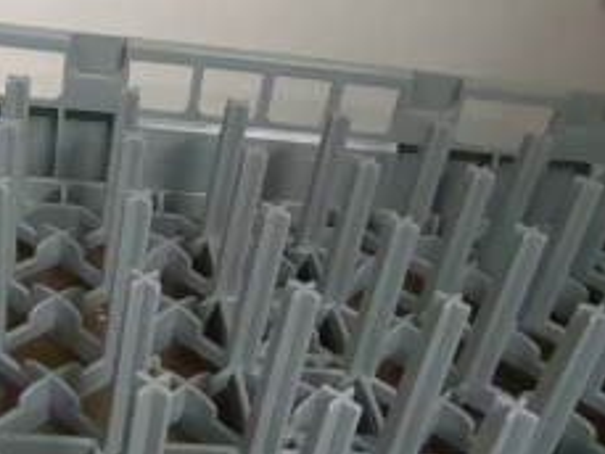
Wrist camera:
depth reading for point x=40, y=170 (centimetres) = 47.3
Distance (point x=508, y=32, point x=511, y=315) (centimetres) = 30.5
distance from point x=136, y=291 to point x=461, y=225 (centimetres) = 21.6
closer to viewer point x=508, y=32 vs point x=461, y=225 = point x=461, y=225
